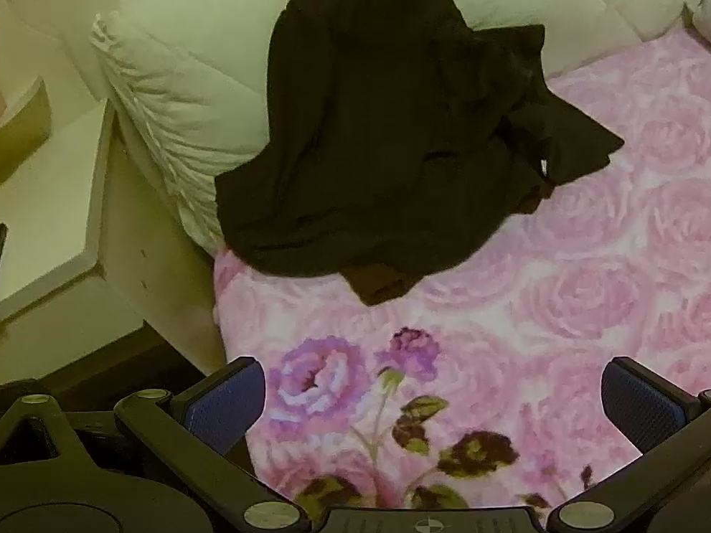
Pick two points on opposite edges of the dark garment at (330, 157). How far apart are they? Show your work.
Real size ≈ 48.5 cm
Endpoints: (222, 231), (526, 26)
Size in pixels = sqrt((526 - 222)^2 + (231 - 26)^2) = 367 px
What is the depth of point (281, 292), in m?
0.65
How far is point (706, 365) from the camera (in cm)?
44.1
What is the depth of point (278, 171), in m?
0.68
